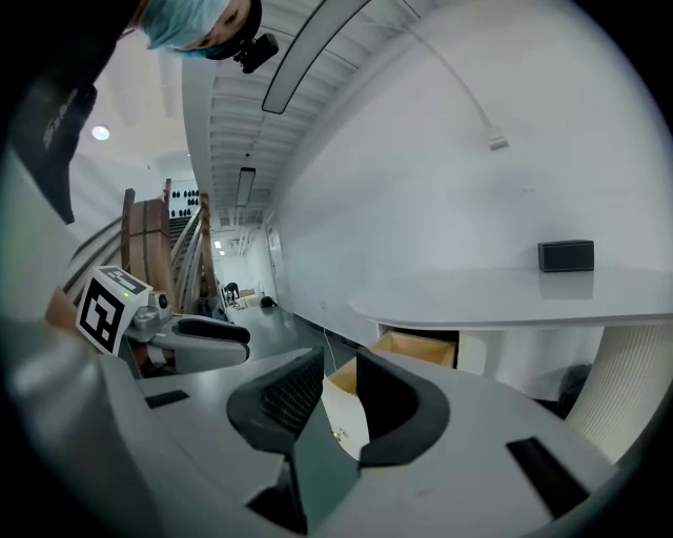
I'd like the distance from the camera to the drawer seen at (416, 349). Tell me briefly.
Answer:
Along the camera's viewing axis, the drawer seen at (416, 349) is 43.1 centimetres out.
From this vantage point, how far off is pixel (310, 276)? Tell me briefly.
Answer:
In this image, the depth of pixel (310, 276) is roughly 200.5 centimetres.
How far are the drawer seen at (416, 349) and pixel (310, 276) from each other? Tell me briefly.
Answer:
The distance separating the drawer seen at (416, 349) and pixel (310, 276) is roughly 168.9 centimetres.
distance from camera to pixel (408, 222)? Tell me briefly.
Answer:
From the viewpoint of this photo, pixel (408, 222) is 84.6 centimetres away.
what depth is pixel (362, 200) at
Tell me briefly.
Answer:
The camera sees pixel (362, 200) at a depth of 109.9 centimetres.
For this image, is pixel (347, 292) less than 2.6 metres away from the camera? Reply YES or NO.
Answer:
YES.
